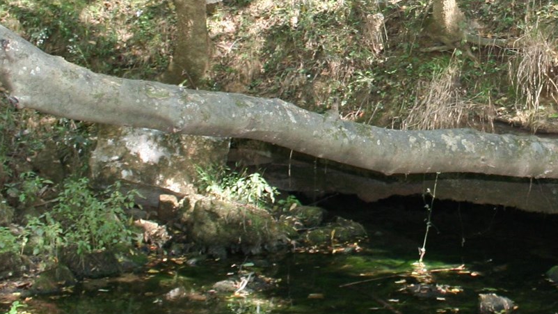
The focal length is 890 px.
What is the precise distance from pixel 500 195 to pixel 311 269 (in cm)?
231

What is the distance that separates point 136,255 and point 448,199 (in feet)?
10.9

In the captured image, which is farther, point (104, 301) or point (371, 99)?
point (371, 99)

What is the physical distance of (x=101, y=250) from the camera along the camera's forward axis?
828 centimetres

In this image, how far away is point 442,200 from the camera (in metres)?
9.54

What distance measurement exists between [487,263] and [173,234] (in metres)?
3.05

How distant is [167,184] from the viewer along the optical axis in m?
9.18

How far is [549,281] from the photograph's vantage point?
24.6 feet

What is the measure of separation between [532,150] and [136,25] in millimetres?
6073

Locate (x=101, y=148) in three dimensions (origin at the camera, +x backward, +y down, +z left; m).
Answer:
(-9.24, -0.08, 1.78)

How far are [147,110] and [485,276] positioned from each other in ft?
14.9

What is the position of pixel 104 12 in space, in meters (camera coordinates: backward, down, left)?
(-10.52, -1.65, 1.99)

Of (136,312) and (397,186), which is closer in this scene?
(136,312)

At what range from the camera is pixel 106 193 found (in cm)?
885

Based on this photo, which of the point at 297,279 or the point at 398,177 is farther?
the point at 398,177

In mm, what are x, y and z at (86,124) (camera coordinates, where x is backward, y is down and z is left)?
(-9542, -328, 1988)

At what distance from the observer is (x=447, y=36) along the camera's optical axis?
899 cm

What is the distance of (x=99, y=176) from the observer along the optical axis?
29.8 ft

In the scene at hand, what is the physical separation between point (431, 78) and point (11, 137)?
4291 mm

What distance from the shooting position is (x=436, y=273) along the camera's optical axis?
781 cm

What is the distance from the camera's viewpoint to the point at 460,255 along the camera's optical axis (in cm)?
827
